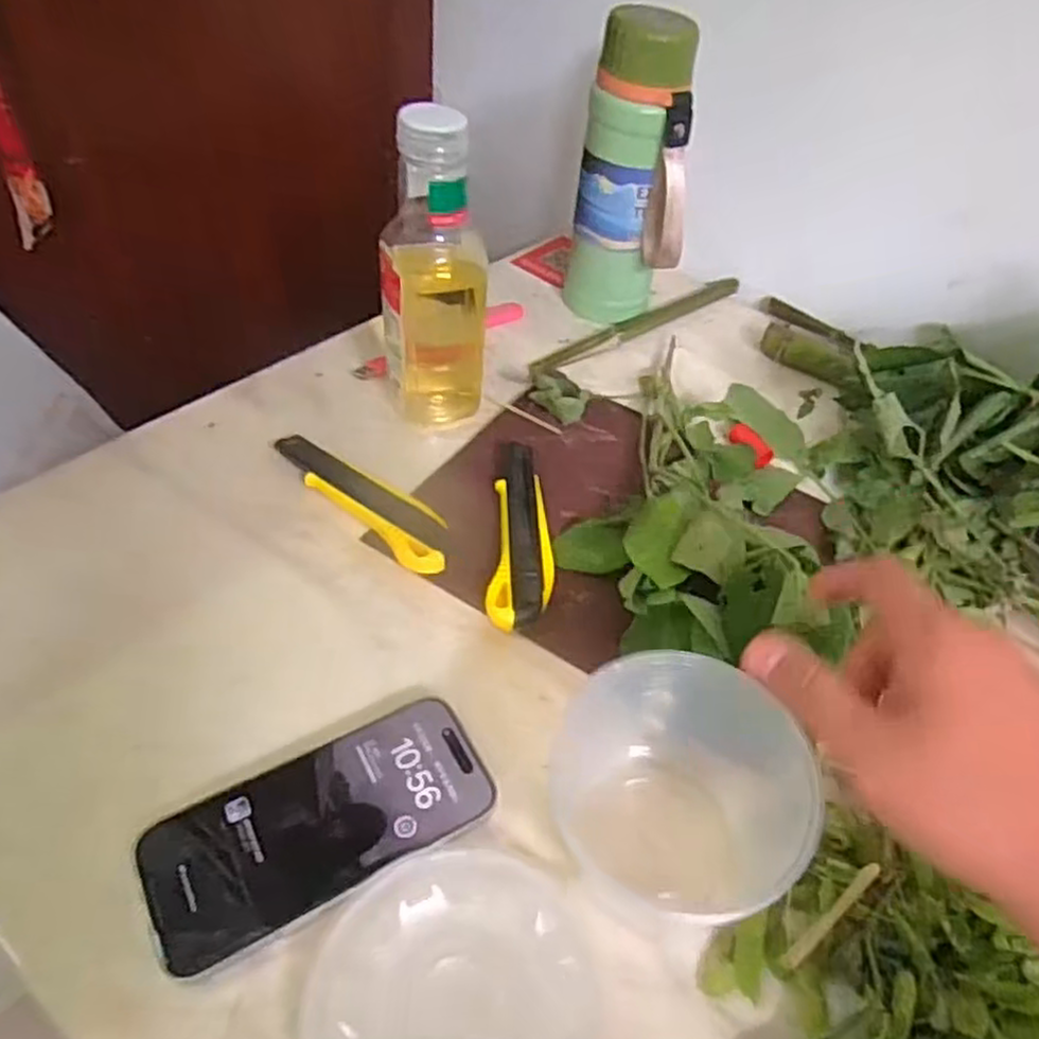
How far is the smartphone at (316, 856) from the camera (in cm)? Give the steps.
Edge pixels: (148, 915), (471, 742)
Actual span across the view ≈ 16.5 cm
Apparent span = √((471 − 148)² + (915 − 742)²) = 366 px
Focal length ≈ 790 px
Depth = focal length × actual span ÷ apparent span = 790 × 16.5 ÷ 366 = 35.6 cm
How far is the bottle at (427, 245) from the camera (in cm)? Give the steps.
Edge pixels: (424, 101), (441, 426)
Actual span across the view ≈ 20.5 cm
Apparent span = √((441 − 424)² + (426 − 101)²) = 325 px
Depth = focal length × actual span ÷ apparent span = 790 × 20.5 ÷ 325 = 49.8 cm
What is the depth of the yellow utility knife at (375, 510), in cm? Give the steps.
Edge pixels: (286, 436), (445, 569)
Actual span across the view ≈ 12.6 cm
Apparent span = √((445 − 286)² + (569 − 436)²) = 207 px
Depth = focal length × actual span ÷ apparent span = 790 × 12.6 ÷ 207 = 48.1 cm
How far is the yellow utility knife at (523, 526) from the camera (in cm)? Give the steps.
Edge pixels: (525, 445), (510, 632)
Actual span across the view ≈ 11.4 cm
Apparent span = √((525 − 510)² + (632 − 445)²) = 188 px
Depth = focal length × actual span ÷ apparent span = 790 × 11.4 ÷ 188 = 47.9 cm
